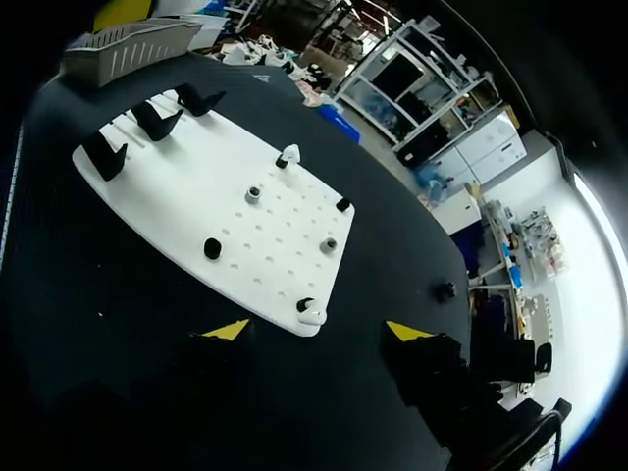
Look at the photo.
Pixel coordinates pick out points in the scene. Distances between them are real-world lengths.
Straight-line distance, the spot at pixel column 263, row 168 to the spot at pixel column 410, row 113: 3.02 meters.
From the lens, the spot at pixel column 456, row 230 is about 2.26 meters away.
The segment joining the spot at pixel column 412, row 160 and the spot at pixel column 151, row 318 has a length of 3.27 meters.
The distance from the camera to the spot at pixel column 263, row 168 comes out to 0.19 meters.
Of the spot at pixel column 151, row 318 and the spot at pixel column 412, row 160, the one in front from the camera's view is the spot at pixel column 151, row 318.
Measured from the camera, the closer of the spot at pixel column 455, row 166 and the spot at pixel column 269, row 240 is the spot at pixel column 269, row 240.
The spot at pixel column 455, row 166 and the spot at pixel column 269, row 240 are 3.29 meters apart.
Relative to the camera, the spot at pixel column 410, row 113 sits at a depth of 2.24 meters.
